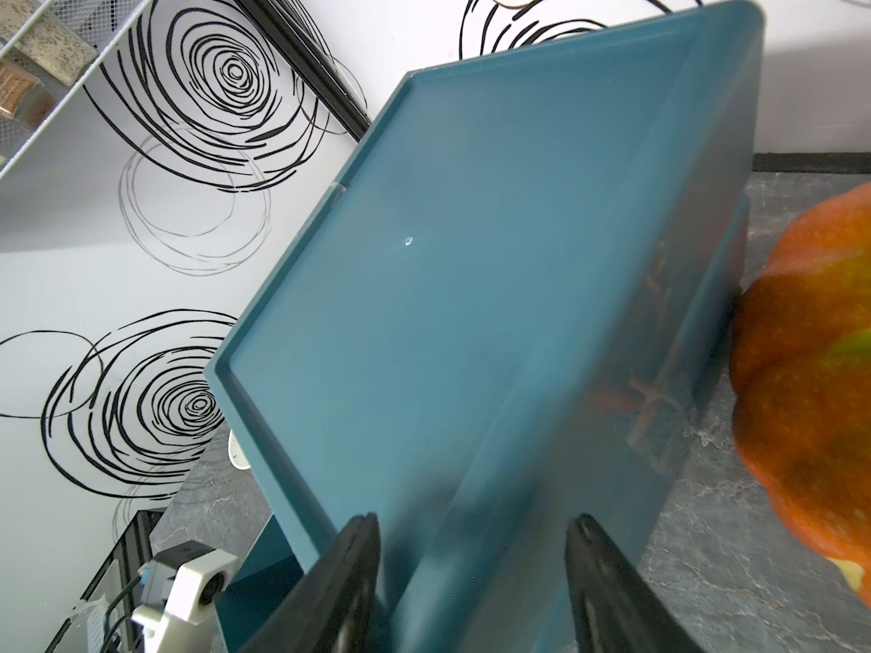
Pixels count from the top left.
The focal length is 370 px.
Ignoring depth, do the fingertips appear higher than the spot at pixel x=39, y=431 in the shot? No
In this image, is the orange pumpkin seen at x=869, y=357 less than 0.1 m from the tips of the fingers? No
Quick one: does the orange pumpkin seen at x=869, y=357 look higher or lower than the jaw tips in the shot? Higher
